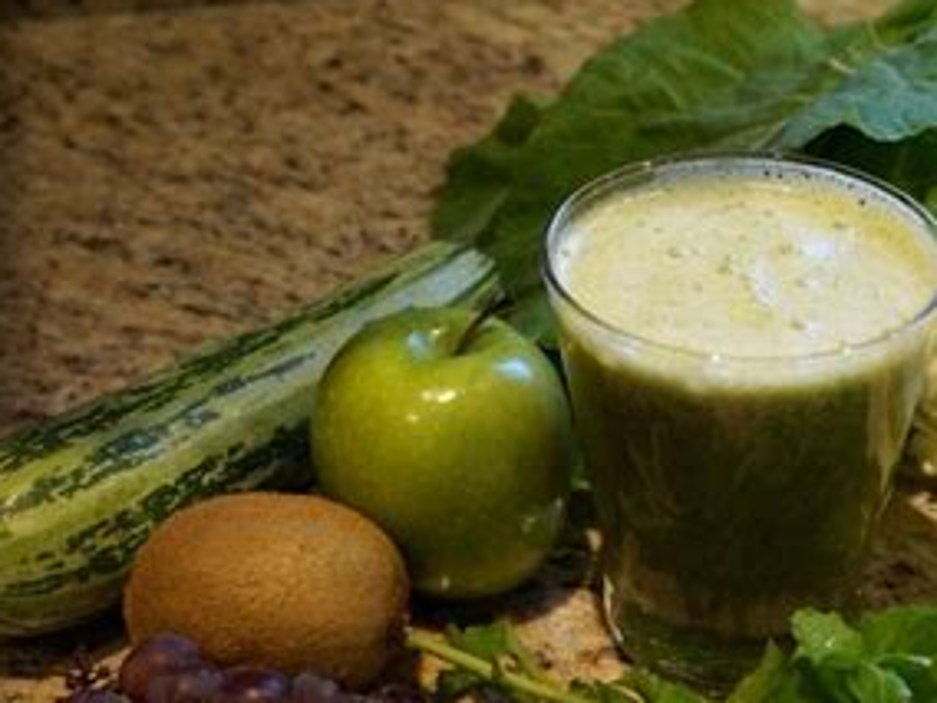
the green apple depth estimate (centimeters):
75.9
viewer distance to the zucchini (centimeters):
77.5
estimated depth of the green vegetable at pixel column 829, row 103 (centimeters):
82.4
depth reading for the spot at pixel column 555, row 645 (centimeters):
78.5
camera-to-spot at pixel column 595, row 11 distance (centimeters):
111.8
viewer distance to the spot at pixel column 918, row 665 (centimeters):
71.3
